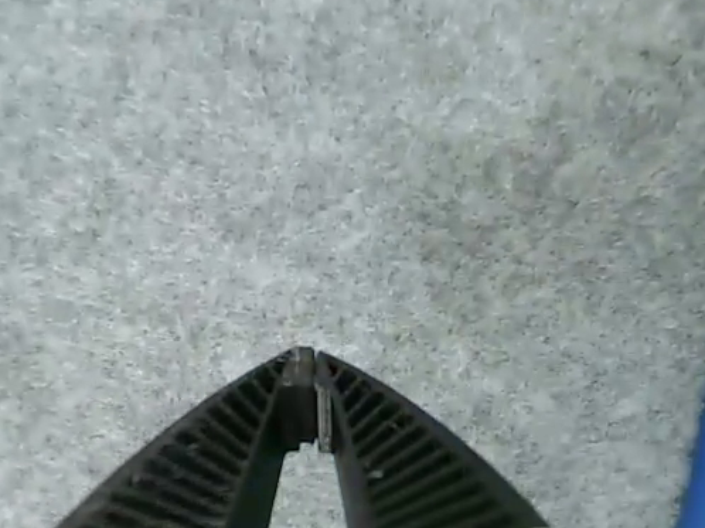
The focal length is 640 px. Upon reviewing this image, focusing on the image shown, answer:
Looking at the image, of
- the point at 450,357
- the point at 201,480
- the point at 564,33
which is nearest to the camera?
the point at 201,480

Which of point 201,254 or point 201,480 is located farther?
point 201,254

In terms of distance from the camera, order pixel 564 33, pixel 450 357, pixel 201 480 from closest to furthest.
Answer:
1. pixel 201 480
2. pixel 564 33
3. pixel 450 357

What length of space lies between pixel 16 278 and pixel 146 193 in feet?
0.14

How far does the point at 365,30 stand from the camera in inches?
5.68

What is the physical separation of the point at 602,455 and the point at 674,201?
0.07m

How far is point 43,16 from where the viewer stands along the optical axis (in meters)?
0.15

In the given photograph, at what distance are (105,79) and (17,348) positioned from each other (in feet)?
0.25

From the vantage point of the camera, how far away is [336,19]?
14.4cm

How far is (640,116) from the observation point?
148mm

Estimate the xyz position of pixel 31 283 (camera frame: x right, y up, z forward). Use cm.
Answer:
(-8.3, -0.5, 16.6)

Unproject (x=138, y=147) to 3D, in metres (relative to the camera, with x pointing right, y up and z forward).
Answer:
(-0.052, 0.028, 0.154)

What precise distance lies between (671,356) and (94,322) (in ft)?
0.49

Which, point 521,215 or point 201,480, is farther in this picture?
point 521,215

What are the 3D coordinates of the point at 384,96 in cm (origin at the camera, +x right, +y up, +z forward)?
(0.7, 3.9, 14.8)

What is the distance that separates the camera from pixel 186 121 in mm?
152

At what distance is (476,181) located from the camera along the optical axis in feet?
0.50

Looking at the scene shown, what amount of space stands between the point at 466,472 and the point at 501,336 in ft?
0.25

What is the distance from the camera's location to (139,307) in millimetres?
167

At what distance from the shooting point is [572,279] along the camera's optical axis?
16.0 cm

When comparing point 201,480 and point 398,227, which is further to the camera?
point 398,227

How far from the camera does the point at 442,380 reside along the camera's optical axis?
170 mm
